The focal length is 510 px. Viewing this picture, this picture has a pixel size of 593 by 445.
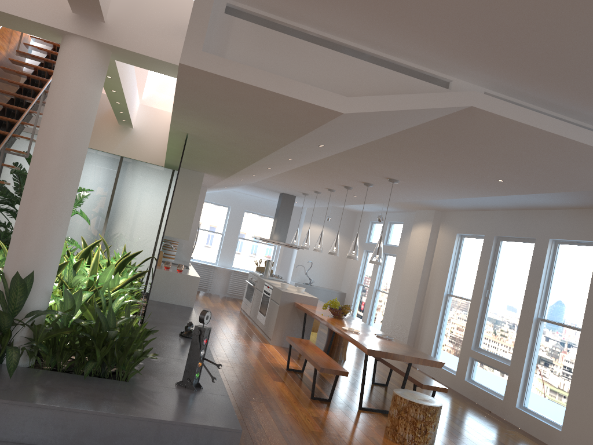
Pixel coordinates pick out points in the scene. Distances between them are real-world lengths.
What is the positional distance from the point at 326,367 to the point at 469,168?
2.46 m

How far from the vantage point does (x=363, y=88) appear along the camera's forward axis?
2.89 m

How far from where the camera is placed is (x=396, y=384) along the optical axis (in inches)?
277

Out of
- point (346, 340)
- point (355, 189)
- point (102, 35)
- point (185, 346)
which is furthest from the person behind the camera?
point (346, 340)

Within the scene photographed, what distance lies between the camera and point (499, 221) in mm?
7440

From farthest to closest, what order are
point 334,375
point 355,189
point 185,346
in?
point 355,189
point 334,375
point 185,346

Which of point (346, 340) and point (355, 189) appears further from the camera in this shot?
point (346, 340)

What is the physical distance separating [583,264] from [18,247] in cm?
580

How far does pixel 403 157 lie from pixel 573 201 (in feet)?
7.97

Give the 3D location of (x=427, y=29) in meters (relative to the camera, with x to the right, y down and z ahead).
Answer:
(0.64, -0.95, 2.53)

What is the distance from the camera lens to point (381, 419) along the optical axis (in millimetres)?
5251

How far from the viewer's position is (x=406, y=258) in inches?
377

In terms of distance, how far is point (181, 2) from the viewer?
11.8 feet

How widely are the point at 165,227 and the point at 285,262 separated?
8.55 meters

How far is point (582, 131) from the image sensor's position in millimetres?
3128

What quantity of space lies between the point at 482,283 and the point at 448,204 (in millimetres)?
1312

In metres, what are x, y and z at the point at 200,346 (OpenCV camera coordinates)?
(-0.69, 0.89, 3.67)

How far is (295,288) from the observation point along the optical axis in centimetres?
888

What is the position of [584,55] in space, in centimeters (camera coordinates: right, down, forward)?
(136, -79, 243)

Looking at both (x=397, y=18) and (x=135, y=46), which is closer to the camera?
(x=397, y=18)

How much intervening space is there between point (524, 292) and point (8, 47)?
731 cm

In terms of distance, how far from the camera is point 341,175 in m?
6.39

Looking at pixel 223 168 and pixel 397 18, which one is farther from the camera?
pixel 223 168
